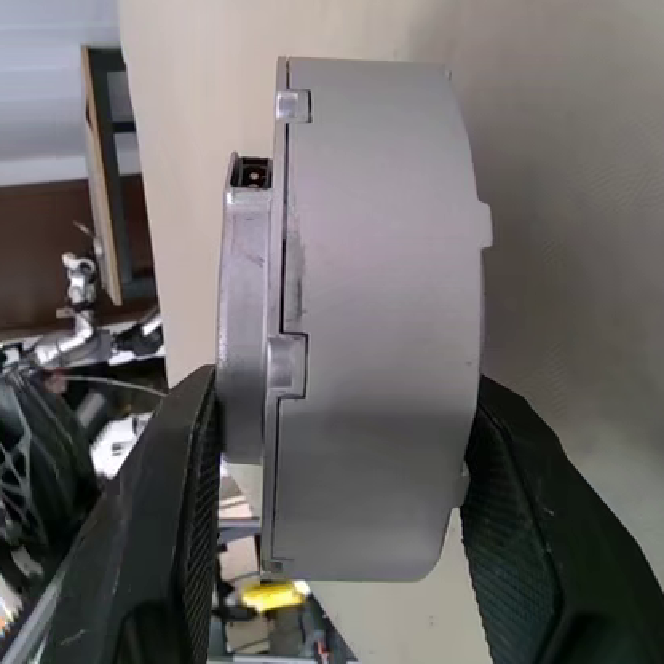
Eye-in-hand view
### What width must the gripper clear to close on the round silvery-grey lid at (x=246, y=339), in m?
About 0.035m.

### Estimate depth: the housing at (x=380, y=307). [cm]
About 7.3cm.

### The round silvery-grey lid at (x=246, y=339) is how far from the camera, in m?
About 0.086m.

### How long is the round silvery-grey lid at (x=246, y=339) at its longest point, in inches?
About 2.9in.

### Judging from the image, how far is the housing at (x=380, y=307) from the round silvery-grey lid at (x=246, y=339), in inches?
About 0.8in.

